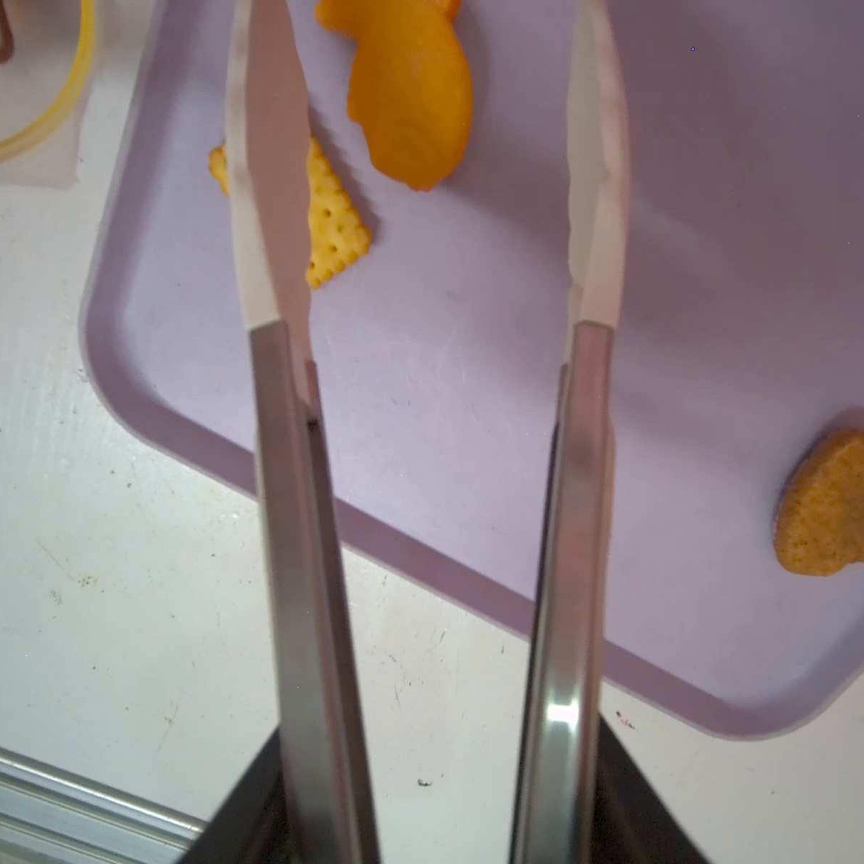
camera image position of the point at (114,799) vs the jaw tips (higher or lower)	lower
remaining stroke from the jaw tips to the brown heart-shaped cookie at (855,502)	0.082m
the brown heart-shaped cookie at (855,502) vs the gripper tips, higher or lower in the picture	higher
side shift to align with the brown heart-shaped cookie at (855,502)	right 0.144m
